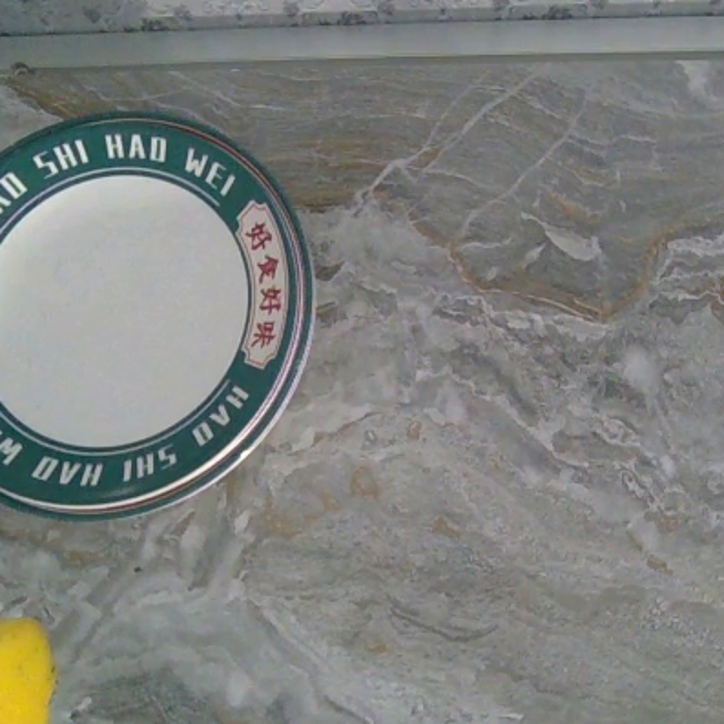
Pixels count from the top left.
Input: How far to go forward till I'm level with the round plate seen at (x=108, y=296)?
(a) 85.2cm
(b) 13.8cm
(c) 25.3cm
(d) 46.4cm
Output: (c)
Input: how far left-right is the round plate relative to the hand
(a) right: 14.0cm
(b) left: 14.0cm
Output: (b)
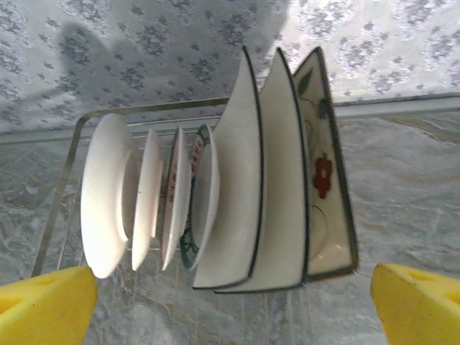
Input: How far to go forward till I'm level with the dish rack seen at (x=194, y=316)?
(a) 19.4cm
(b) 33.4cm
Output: (a)
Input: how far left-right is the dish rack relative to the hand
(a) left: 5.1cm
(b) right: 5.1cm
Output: (a)
